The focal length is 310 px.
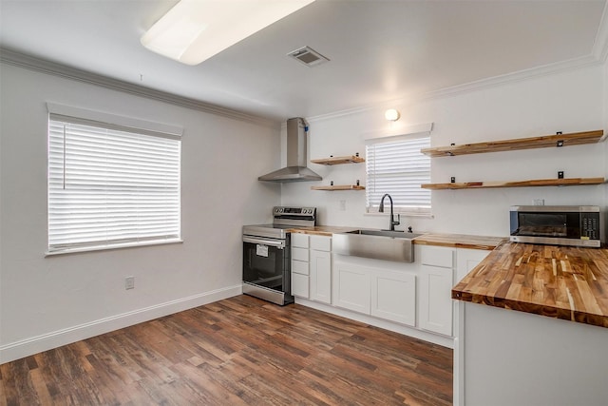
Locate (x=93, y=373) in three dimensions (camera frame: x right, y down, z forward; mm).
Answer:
(-1539, 1244, 2240)

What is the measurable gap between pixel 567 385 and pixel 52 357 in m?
3.29

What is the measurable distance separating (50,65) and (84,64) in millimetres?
267

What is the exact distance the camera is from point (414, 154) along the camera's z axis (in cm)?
340

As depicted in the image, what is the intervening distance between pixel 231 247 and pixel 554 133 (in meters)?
3.59

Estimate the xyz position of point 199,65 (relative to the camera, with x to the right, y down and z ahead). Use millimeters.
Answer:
(-874, -1157, 2572)

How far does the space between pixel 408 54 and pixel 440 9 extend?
56cm

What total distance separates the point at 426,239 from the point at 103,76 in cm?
333

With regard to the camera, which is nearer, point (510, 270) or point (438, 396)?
point (510, 270)

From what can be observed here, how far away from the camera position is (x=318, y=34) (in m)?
2.10

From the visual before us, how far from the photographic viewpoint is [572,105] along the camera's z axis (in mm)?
2531

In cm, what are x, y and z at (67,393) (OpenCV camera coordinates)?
(-155, 125, 201)

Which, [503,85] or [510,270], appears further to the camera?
[503,85]

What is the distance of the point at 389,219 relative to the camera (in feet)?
11.7

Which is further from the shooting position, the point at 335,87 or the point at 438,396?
the point at 335,87

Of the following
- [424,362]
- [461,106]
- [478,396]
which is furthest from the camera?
[461,106]

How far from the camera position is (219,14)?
71.0 inches

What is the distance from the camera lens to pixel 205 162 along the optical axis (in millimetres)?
3750

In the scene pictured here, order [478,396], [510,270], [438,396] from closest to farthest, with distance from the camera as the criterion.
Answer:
[478,396], [510,270], [438,396]

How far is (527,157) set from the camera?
272 cm

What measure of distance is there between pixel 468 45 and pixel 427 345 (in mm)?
2442

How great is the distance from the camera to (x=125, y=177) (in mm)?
3090

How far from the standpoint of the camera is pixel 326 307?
3488 mm
